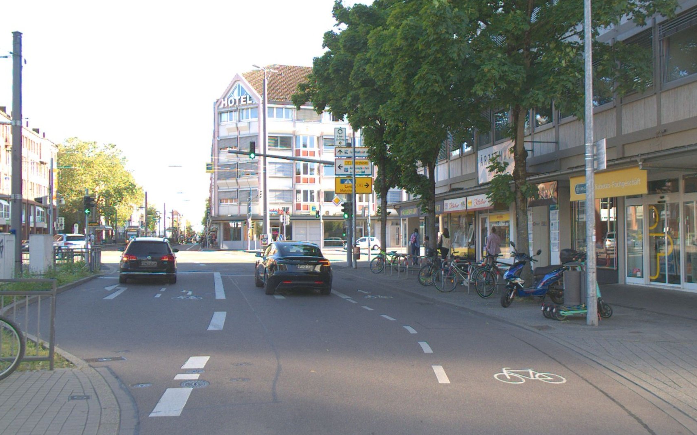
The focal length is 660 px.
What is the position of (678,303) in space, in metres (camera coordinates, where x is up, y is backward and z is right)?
(-1.77, -14.07, 7.15)

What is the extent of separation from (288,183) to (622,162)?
6281cm

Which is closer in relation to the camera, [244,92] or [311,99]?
[311,99]

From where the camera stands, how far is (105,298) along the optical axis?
1694 centimetres

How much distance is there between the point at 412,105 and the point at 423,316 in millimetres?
4751

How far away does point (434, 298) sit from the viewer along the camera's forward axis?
17.2 metres

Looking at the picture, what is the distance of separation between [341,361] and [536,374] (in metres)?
2.36

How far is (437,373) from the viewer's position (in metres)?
7.42

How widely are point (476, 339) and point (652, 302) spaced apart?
21.2 ft

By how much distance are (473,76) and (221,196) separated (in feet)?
223

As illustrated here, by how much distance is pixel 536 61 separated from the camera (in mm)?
13286

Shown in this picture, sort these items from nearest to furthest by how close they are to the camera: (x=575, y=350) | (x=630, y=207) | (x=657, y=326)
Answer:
(x=575, y=350)
(x=657, y=326)
(x=630, y=207)

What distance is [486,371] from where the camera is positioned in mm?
7491

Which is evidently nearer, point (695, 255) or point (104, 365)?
point (104, 365)

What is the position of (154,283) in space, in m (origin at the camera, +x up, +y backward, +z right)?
(-2.08, -22.20, -6.42)

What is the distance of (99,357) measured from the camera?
863cm

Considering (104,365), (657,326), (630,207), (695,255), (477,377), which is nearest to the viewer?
(477,377)

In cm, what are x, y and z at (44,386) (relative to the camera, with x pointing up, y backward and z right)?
(-160, -669, -302)

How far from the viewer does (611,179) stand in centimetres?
1686

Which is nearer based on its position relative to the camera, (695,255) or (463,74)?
(463,74)

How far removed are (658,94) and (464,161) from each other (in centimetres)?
1400

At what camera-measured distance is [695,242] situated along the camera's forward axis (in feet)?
55.0

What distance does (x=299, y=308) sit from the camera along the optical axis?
14867 millimetres
